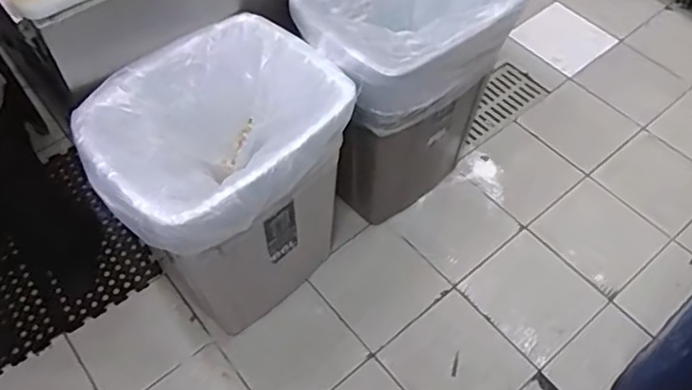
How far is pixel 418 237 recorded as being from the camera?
1.745 meters

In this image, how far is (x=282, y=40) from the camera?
4.074 feet

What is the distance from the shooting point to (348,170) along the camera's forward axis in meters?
1.547

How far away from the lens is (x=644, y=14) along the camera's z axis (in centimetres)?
228.3

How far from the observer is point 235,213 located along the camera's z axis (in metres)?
1.054

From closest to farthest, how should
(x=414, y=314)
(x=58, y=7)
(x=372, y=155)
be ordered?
1. (x=58, y=7)
2. (x=372, y=155)
3. (x=414, y=314)

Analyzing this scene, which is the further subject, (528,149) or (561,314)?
(528,149)

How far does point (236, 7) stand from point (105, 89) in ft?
1.281

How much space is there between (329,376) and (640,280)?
3.021 feet

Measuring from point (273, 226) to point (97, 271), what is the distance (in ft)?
2.305

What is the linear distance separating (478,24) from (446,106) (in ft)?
0.794

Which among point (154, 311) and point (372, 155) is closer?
point (372, 155)

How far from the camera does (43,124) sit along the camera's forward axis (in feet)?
6.081

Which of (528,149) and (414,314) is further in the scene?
(528,149)

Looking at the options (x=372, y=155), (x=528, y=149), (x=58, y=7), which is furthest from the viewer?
(x=528, y=149)

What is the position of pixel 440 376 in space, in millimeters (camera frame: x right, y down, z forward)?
(243, 470, 1538)

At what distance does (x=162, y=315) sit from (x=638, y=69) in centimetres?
183.5

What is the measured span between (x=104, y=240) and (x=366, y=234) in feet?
2.568

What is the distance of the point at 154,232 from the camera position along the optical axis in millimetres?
1023

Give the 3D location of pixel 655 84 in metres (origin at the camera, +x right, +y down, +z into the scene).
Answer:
(1.094, -0.391, 2.105)

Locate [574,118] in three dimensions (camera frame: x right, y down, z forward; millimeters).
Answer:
(783, -265, 2039)

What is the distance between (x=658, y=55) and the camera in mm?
2183

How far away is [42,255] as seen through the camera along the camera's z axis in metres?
1.693
